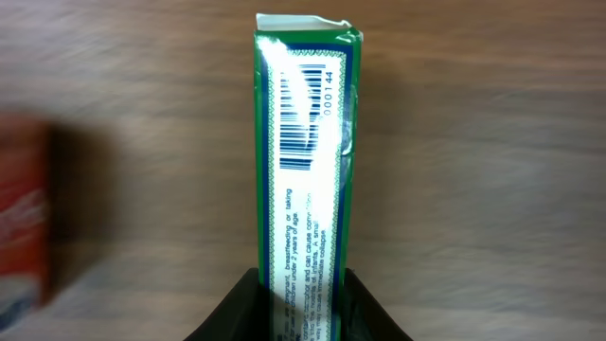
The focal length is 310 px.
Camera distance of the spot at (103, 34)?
9.8 cm
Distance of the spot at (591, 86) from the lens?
10.3 cm
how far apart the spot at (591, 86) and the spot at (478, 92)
3.8 cm
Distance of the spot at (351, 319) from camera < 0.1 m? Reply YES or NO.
YES
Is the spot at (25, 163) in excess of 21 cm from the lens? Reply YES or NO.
NO
